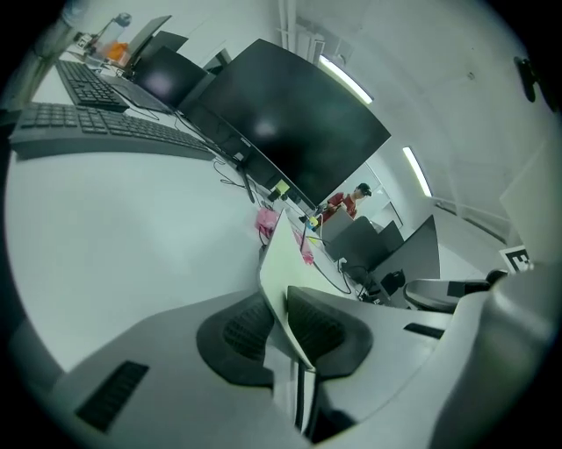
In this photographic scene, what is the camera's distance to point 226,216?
23.1 cm

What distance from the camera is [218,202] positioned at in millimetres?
240

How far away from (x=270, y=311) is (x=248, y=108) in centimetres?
52.1

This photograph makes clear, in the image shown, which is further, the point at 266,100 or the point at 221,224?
the point at 266,100

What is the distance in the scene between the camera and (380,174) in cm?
273.9

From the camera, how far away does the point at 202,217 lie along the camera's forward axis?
0.178 meters

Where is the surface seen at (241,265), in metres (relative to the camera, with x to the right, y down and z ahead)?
(-0.052, 0.060, 0.173)

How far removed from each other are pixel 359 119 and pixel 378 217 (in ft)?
12.067

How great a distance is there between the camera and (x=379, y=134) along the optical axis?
0.317 metres

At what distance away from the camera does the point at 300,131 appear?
35.6cm

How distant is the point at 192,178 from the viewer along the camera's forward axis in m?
0.226

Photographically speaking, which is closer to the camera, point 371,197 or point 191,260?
point 191,260

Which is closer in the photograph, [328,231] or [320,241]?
[320,241]

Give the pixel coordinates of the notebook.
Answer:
(278,253)

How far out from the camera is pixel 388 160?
2.604 m

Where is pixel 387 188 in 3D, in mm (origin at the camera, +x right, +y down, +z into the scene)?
(2749, -853, 2816)

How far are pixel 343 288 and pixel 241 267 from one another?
461mm

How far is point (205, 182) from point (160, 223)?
16.3 cm
